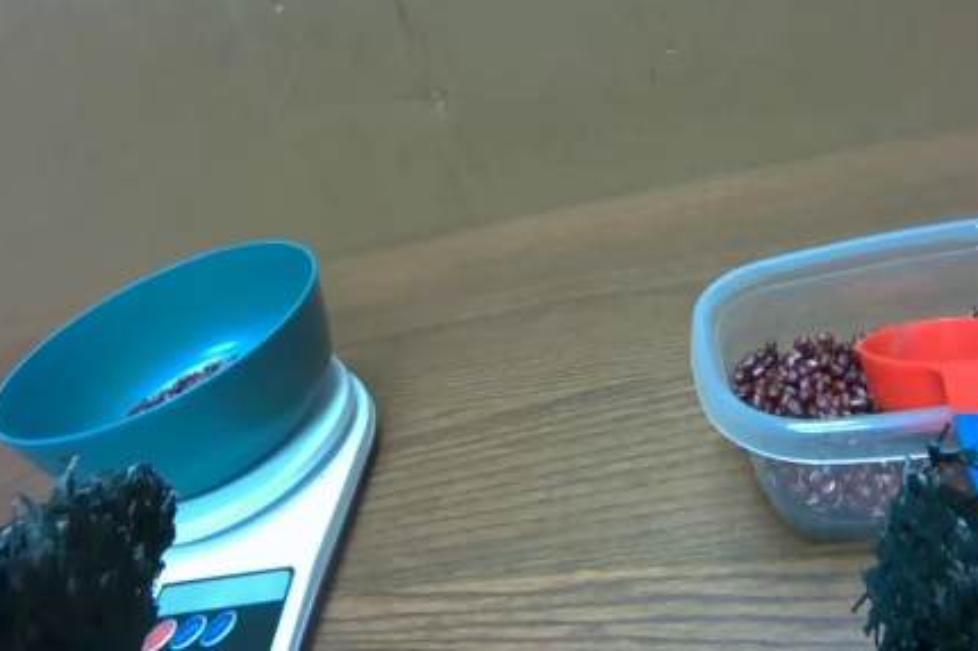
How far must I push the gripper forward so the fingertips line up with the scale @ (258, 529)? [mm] 184mm
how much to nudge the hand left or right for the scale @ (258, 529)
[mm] left: 130mm
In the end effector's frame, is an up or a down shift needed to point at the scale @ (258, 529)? down
